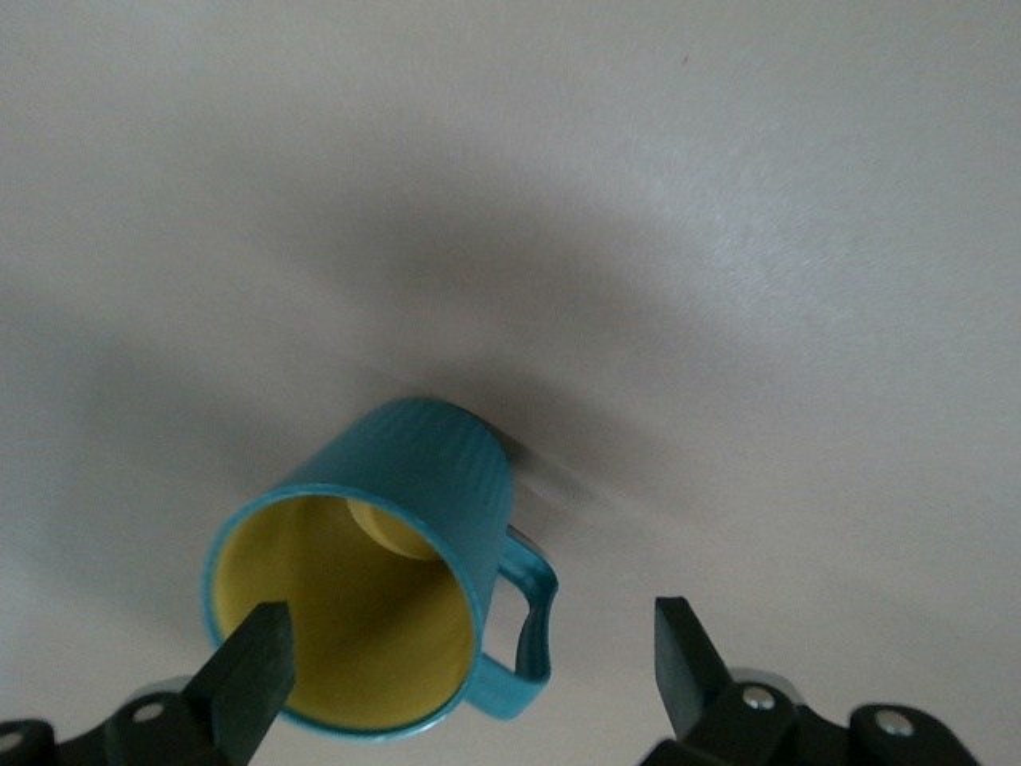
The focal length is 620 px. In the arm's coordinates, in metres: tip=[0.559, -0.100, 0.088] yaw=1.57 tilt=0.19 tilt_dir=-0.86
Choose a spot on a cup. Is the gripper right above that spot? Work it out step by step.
Cup: at (385, 541)
Going straight down, the gripper lands at: (481, 586)
Gap right in the picture: about -0.057 m
Gap up in the picture: about -0.030 m (as if seen from straight overhead; perspective puts the point's pixel above the landing spot)
Picture right, in the arm's axes = (cos(yaw), sin(yaw)) = (cos(1.57), sin(1.57)) = (0.001, 1.000)
Picture up, in the arm's axes = (-sin(yaw), cos(yaw)) = (-1.000, 0.001)
Move = gap right * picture right + gap up * picture up = -0.057 * (0.001, 1.000) + (-0.030) * (-1.000, 0.001) = (0.030, -0.057) m
Goal = tip + move = (0.559, -0.100) + (0.030, -0.057) = (0.589, -0.157) m
Length of the move = sqrt(0.030^2 + (-0.057)^2) = 0.064 m
Lined up (within 0.02 m)? 0.064 >= 0.02, so no
